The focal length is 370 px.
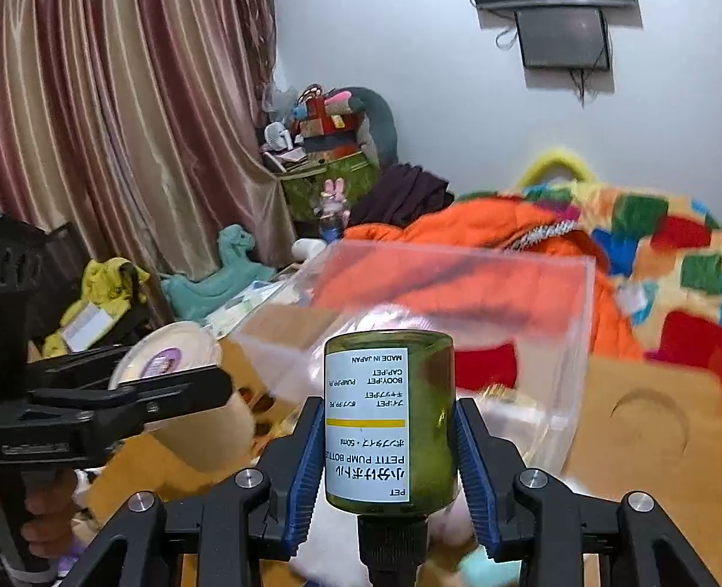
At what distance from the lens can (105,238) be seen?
4.780 ft

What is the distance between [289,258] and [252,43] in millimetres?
1381

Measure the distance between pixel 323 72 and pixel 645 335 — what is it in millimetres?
2135

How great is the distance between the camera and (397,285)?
366mm

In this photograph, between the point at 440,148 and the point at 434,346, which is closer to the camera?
the point at 434,346

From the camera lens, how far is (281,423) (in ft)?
0.952

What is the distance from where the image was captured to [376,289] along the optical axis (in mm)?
385

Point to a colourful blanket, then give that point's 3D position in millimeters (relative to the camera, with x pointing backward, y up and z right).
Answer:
(691, 279), at (-472, 38, 600)

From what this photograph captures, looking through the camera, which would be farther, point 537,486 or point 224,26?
point 224,26

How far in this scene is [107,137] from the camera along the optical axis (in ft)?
4.389

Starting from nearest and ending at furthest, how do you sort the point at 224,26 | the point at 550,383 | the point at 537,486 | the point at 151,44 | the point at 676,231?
the point at 537,486 → the point at 550,383 → the point at 676,231 → the point at 151,44 → the point at 224,26

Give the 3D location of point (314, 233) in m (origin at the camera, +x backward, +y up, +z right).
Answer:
(-2.046, 0.335, -0.261)

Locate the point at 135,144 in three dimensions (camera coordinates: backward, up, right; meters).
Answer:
(-1.478, 0.751, -1.129)

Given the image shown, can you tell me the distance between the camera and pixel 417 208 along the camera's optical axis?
1.115 meters

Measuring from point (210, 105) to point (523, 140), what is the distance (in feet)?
5.256

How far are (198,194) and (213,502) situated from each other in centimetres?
204.7

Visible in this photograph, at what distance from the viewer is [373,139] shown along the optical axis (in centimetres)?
182.5

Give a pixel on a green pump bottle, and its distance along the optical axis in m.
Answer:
(390, 423), 0.090 m

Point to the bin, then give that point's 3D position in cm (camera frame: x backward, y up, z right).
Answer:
(452,304), at (-34.2, -1.0, 8.7)

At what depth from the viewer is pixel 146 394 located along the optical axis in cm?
12.6
